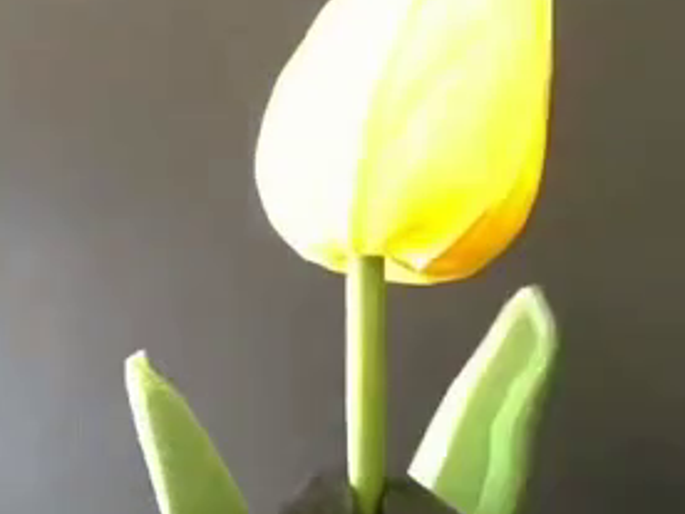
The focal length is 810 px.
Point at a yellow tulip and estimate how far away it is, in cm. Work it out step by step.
Position in the image: (400, 152)
Edge pixels: (282, 73), (547, 117)
Apparent size = sqrt((547 - 282)**2 + (117 - 73)**2) = 269 px
Real size ~ 3.1 cm
Distance from the camera = focal length * real size / apparent size = 810 * 3.1 / 269 = 9.3 cm
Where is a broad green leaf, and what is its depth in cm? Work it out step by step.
Position in the image: (472, 455)
Edge pixels: (456, 383), (538, 424)
Apparent size = sqrt((538 - 456)**2 + (424 - 383)**2) = 92 px
Real size ~ 1.2 cm
Distance from the camera = focal length * real size / apparent size = 810 * 1.2 / 92 = 10.6 cm
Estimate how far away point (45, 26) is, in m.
0.19
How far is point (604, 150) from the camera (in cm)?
14.3
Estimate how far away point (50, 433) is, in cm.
17.7
